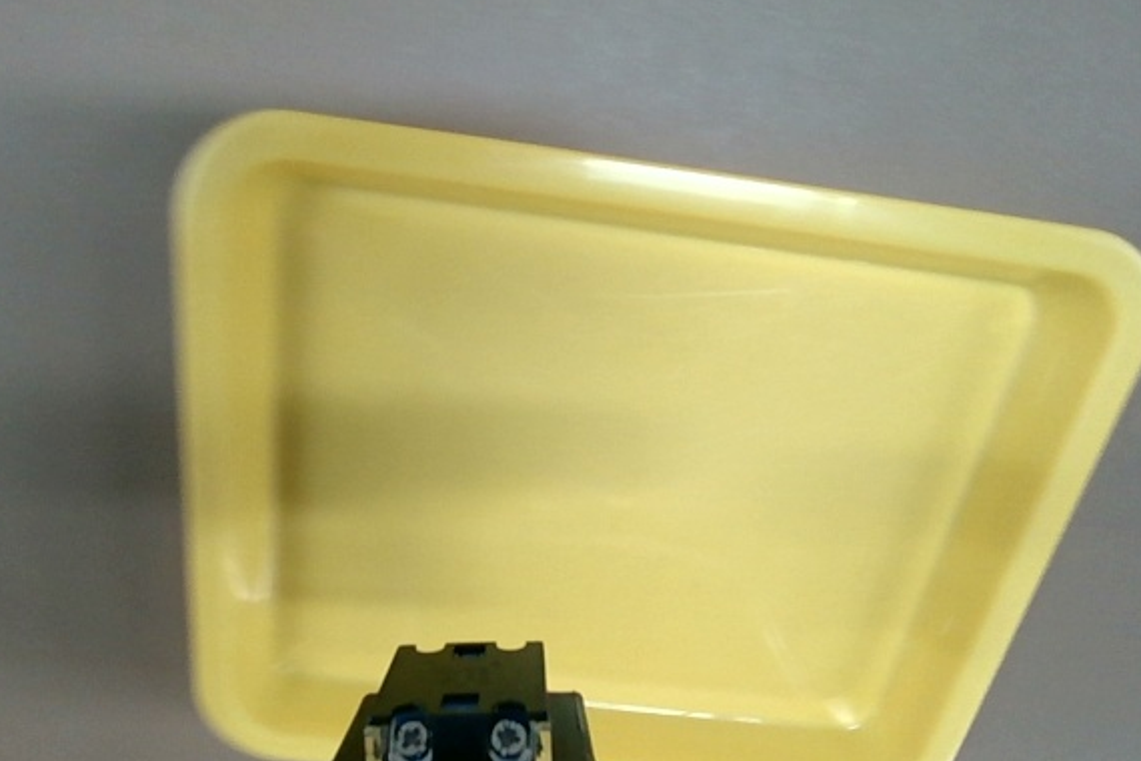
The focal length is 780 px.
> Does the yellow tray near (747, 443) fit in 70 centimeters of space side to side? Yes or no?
yes
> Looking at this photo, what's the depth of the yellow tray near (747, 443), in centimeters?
30.9 centimeters
